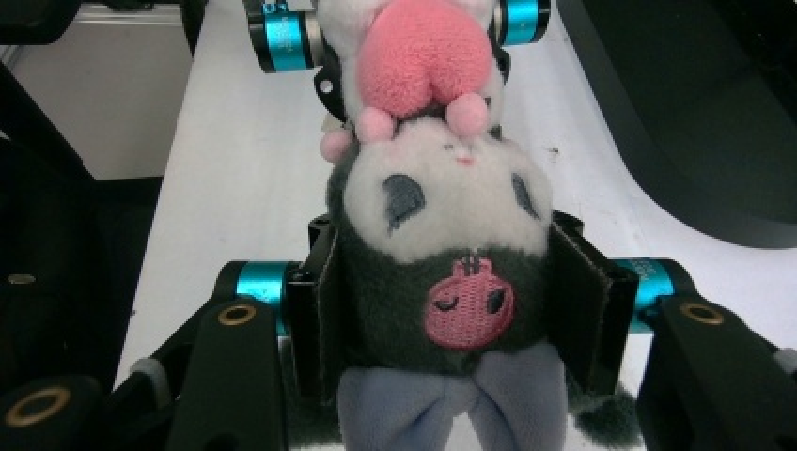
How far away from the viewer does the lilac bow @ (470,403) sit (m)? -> 0.069 m.
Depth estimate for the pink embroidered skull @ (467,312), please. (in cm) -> 6.5 cm.
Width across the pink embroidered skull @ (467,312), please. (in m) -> 0.015 m.
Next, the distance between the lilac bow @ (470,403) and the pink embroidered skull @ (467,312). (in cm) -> 1.6 cm.
